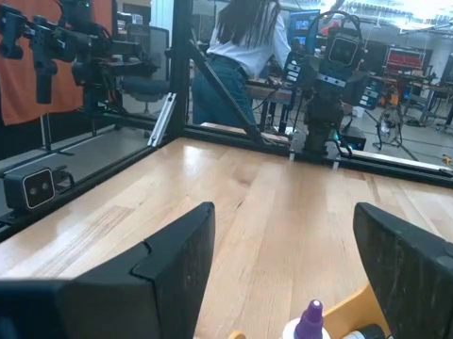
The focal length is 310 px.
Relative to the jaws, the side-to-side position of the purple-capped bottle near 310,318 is 1.5 centimeters to the right.
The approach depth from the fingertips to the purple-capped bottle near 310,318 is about 2.1 centimeters.
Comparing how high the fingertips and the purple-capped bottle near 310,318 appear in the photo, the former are higher.
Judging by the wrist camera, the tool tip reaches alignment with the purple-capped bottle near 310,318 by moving down.
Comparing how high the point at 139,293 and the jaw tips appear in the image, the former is lower.
